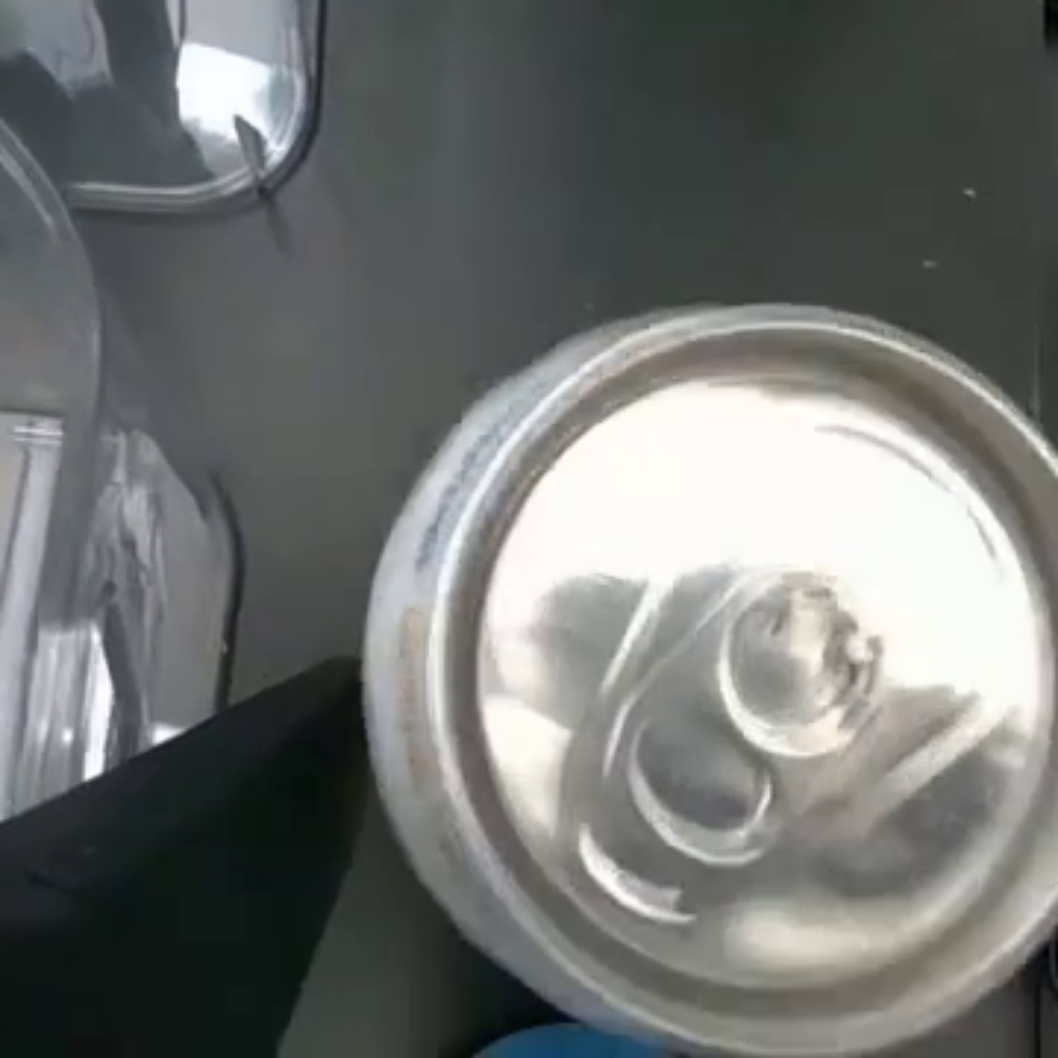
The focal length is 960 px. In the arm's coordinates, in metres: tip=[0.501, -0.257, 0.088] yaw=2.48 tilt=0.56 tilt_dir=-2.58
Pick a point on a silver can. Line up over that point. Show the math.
Silver can: at (750, 636)
Where the gripper would land: (698, 704)
Error right in the picture: about -0.004 m
Error up in the picture: about 0.007 m
Picture right, in the arm's axes = (cos(yaw), sin(yaw)) = (cos(2.48), sin(2.48)) = (-0.789, 0.614)
Picture up, in the arm's axes = (-sin(yaw), cos(yaw)) = (-0.614, -0.789)
Move = error right * picture right + error up * picture up = -0.004 * (-0.789, 0.614) + 0.007 * (-0.614, -0.789) = (-0.001, -0.008) m
Goal = tip + move = (0.501, -0.257) + (-0.001, -0.008) = (0.500, -0.265) m
Distance to move = sqrt((-0.001)^2 + (-0.008)^2) = 0.008 m
Lined up before the move (within 0.02 m)? 0.008 < 0.02, so yes
